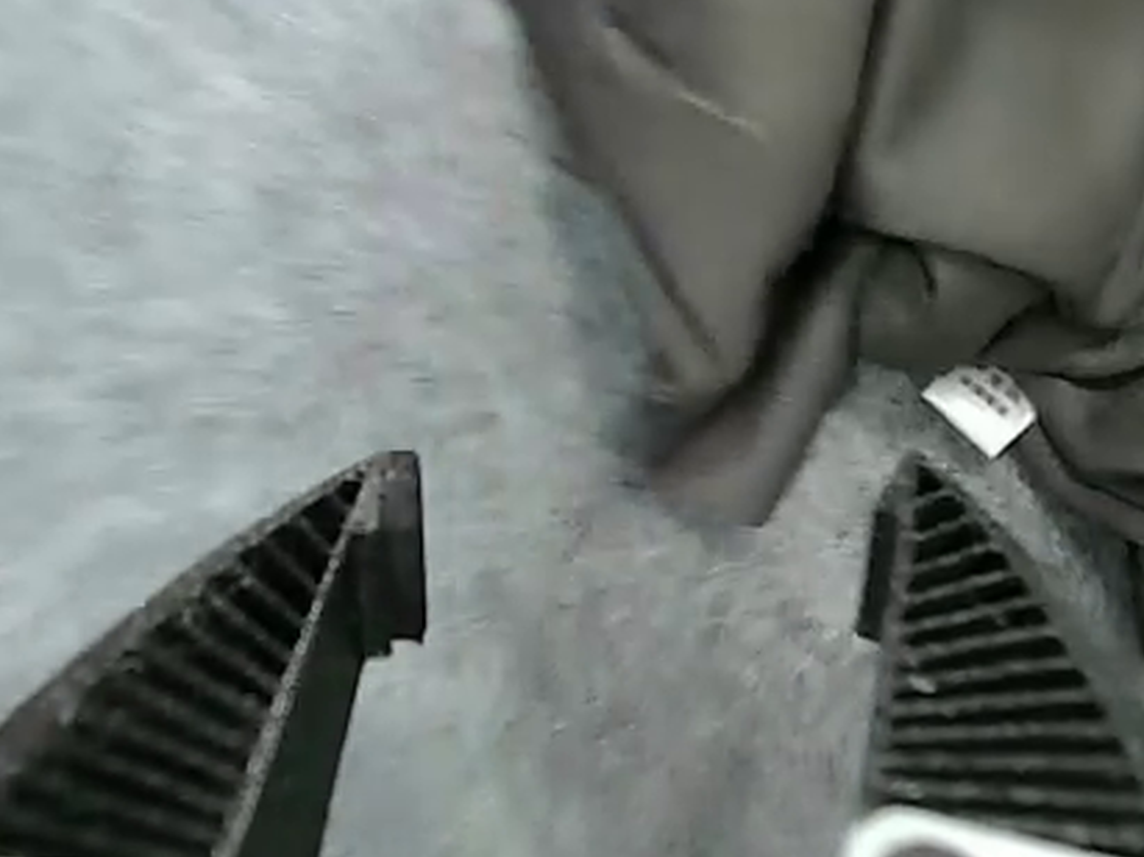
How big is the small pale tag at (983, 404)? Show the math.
Real span: about 1.1 cm
Edges: (949, 370), (1018, 439)
Span in pixels = sqrt((1018 - 949)^2 + (439 - 370)^2) = 98 px
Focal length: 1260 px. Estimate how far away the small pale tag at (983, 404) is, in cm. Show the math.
Depth = focal length * real span / span in pixels = 1260 * 1.1 / 98 = 14.1 cm
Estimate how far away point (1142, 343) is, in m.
0.144
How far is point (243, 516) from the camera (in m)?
0.155
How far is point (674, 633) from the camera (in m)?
0.156
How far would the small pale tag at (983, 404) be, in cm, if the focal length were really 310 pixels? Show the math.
Depth = focal length * real span / span in pixels = 310 * 1.1 / 98 = 3.5 cm
